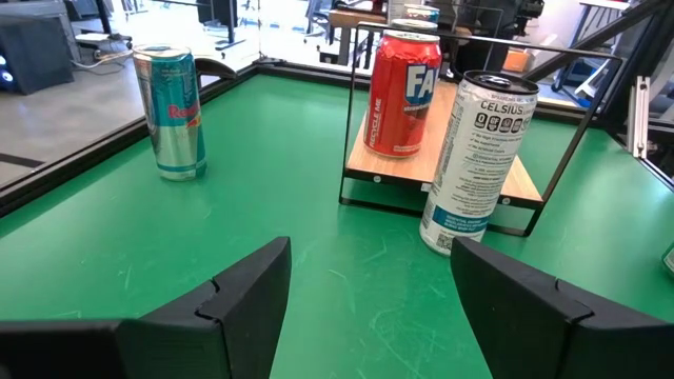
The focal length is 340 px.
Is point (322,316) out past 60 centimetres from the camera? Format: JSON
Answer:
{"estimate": false}
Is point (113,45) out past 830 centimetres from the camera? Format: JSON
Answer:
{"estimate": false}
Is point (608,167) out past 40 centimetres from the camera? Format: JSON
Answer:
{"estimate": true}
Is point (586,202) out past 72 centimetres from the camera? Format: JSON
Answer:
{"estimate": false}
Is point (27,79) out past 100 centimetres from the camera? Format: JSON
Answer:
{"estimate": true}
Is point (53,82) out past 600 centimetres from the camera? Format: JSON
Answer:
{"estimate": false}
